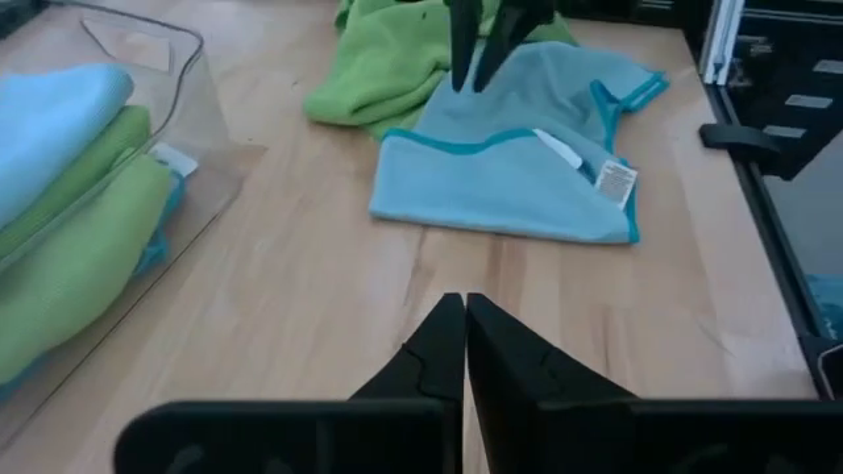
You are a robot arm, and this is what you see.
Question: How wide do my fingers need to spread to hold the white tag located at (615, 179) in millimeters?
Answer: Roughly 24 mm

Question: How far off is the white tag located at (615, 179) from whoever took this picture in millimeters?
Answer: Roughly 299 mm

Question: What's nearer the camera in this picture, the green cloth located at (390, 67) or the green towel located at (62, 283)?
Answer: The green towel

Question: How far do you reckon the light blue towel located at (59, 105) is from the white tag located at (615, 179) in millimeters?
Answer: Roughly 361 mm

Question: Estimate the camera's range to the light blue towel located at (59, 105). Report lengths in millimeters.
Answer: Roughly 255 mm

